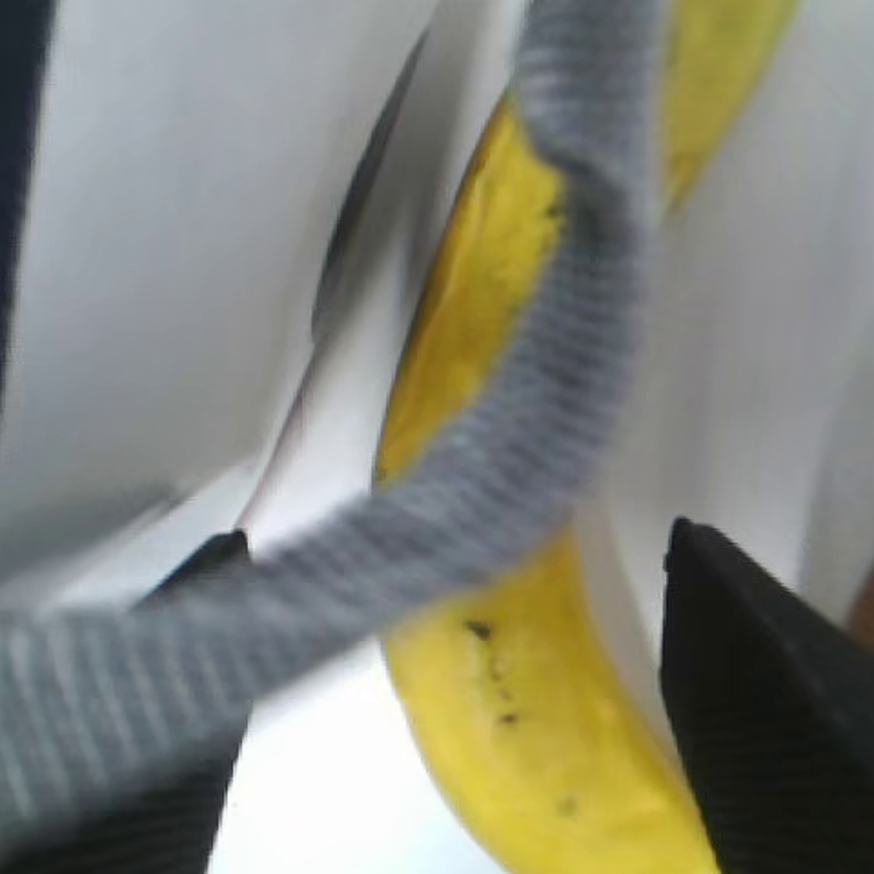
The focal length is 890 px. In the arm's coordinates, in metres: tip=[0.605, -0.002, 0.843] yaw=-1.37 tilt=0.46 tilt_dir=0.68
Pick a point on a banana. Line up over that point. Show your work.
Banana: at (514, 729)
Going straight down, the gripper lands at: (514, 524)
Error right in the picture ≈ 0.003 m
Error up in the picture ≈ -0.029 m
Picture right, in the arm's axes = (cos(yaw), sin(yaw)) = (cos(-1.37), sin(-1.37)) = (0.199, -0.980)
Picture up, in the arm's axes = (-sin(yaw), cos(yaw)) = (0.980, 0.199)
Move = error right × picture right + error up × picture up = 0.003 × (0.199, -0.980) + (-0.029) × (0.980, 0.199) = (-0.028, -0.009) m
Goal = tip + move = (0.605, -0.002) + (-0.028, -0.009) = (0.577, -0.011) m
Length of the move = √((-0.028)² + (-0.009)²) = 0.029 m
Lined up before moving (within 0.02 m)? 0.029 ≥ 0.02, so no
